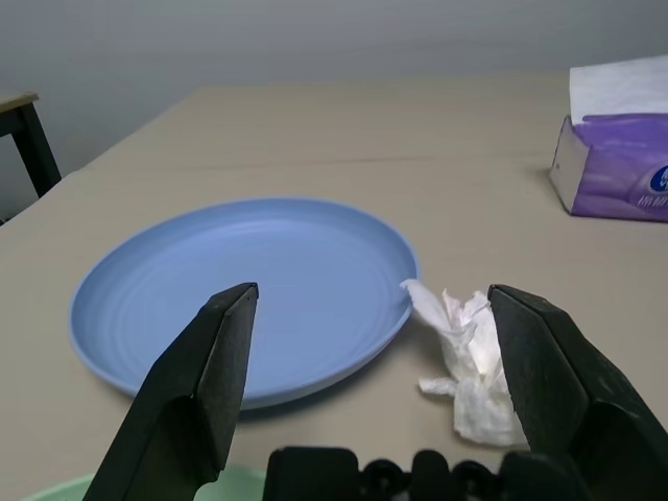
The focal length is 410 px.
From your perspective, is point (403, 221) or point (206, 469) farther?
point (403, 221)

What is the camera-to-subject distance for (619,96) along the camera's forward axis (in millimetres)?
323

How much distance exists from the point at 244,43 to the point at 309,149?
90.3 cm

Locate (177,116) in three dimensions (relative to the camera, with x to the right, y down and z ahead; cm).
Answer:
(-27.5, -24.2, 70.9)

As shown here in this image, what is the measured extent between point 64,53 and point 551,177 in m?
1.489

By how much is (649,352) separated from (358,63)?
3.929ft

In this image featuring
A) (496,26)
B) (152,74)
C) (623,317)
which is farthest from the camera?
(152,74)

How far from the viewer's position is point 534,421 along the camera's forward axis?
3.55 inches

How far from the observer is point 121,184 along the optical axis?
43.0cm

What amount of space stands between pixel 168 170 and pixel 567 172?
404 mm

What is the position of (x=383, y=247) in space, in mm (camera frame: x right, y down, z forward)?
(31, -4, 264)

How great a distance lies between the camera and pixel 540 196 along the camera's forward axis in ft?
1.189

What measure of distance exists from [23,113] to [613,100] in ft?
3.759

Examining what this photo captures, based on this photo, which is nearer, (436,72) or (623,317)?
(623,317)

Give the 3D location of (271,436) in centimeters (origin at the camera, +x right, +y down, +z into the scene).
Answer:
(-2.6, 7.6, 16.9)

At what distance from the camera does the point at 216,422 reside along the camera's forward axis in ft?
0.274

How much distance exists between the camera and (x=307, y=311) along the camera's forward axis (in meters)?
0.231

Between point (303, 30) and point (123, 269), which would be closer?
point (123, 269)

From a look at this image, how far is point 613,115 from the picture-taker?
324 mm

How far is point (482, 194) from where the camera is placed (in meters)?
0.371

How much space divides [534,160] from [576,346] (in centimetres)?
41.3

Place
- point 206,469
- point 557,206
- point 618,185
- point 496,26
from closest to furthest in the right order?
point 206,469, point 618,185, point 557,206, point 496,26

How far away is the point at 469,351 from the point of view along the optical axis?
6.95 inches
